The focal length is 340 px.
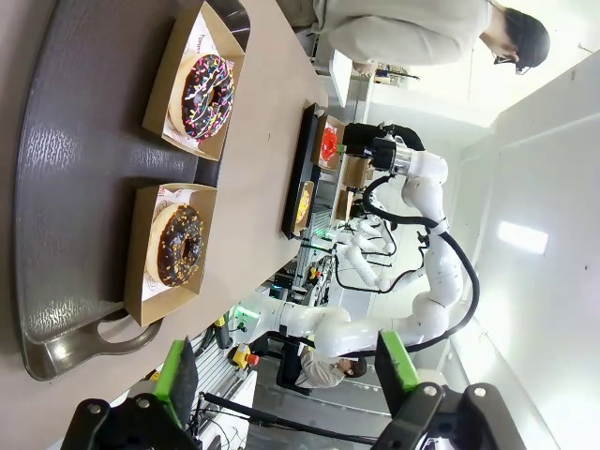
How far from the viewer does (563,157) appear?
229.8cm

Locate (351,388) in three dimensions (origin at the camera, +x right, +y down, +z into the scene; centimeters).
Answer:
(87.1, 239.0, 476.7)

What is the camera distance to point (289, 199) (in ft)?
3.073

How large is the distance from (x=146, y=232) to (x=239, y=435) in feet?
4.191

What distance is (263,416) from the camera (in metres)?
0.758

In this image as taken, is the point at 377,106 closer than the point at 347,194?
No

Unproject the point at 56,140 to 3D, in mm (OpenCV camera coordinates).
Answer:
(-174, -67, 200)

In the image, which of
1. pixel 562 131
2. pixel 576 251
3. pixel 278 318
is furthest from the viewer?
pixel 562 131

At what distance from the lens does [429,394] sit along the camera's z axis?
0.094 meters

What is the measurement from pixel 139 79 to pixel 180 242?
0.175m

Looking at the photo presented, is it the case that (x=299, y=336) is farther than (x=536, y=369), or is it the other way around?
(x=536, y=369)

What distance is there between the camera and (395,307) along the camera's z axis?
4436 mm

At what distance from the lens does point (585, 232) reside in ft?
6.173

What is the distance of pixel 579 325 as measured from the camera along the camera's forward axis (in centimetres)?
171.4

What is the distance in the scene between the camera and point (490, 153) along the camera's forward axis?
3972 millimetres

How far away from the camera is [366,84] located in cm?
390.0

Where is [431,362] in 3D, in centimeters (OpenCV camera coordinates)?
(208.9, 197.9, 461.6)

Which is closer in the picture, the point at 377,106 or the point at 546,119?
the point at 546,119

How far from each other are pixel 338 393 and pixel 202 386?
14.346 ft

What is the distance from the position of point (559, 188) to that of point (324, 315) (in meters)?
2.611

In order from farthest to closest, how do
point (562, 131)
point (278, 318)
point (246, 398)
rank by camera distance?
point (562, 131) → point (246, 398) → point (278, 318)

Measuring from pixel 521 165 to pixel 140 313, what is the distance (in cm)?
393.8

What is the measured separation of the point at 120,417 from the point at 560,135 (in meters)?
3.522
